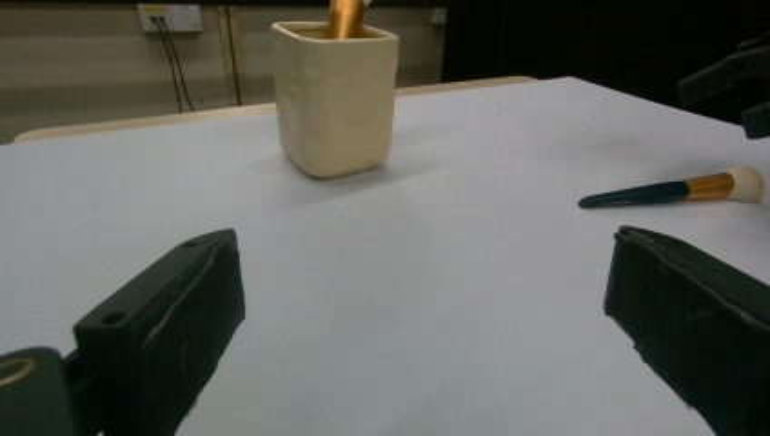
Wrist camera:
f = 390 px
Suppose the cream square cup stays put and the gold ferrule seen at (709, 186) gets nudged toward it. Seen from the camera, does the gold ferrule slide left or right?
left
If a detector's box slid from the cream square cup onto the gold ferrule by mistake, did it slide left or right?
right
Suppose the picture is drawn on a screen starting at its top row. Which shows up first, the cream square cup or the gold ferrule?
the cream square cup
